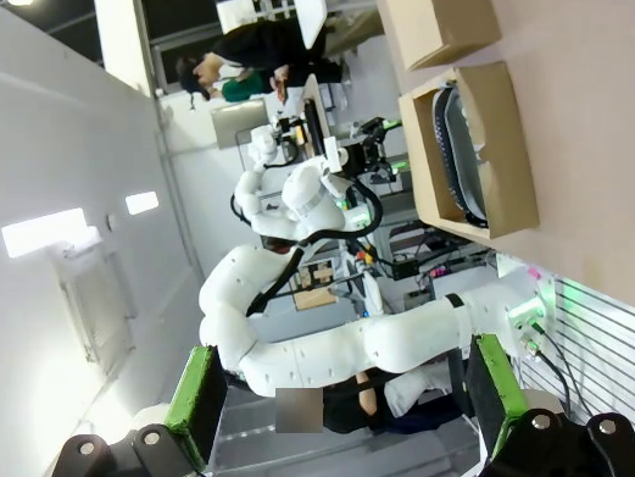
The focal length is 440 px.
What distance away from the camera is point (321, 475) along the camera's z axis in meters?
3.646

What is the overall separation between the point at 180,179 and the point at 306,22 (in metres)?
4.231

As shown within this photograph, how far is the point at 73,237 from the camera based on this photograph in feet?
9.044

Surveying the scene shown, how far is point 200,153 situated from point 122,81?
5.145 ft

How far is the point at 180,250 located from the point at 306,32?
4.010m

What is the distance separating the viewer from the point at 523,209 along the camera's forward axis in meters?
0.583

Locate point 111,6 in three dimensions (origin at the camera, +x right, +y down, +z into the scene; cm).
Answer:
(-252.5, -284.0, 454.3)

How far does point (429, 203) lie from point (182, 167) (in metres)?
5.445

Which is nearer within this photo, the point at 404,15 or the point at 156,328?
the point at 404,15

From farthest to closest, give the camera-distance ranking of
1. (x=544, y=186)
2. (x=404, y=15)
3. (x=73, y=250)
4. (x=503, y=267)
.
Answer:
(x=73, y=250) → (x=503, y=267) → (x=404, y=15) → (x=544, y=186)

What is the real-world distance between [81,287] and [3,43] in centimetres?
169.5

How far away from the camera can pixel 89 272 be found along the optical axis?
286.9 centimetres

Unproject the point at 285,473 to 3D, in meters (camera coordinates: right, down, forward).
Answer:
(-0.296, 2.196, 3.758)

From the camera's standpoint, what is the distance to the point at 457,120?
1.988ft

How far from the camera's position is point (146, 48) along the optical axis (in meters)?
5.005

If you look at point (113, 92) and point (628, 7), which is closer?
point (628, 7)

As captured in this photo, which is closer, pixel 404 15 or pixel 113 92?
pixel 404 15

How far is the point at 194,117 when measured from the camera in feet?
18.433

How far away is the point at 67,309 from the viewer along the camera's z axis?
2.453 m

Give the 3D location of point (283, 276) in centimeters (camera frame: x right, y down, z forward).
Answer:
(-8.1, 9.0, 105.6)

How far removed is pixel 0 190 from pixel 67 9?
12.390ft

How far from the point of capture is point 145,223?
438.3 cm

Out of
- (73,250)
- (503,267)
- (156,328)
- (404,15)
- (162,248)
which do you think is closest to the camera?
(404,15)
